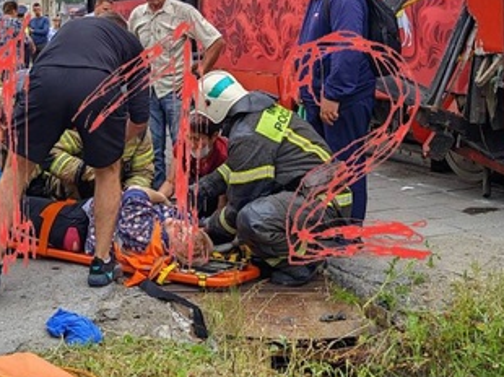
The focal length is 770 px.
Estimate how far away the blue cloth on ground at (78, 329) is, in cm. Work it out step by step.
Opposite edges: (47, 319), (102, 341)
True size: about 23.6 cm
Size in pixels = sqrt((102 - 47)^2 + (341 - 319)^2) = 59 px
Depth = focal length * true size / size in pixels = 770 * 23.6 / 59 = 308.0 cm
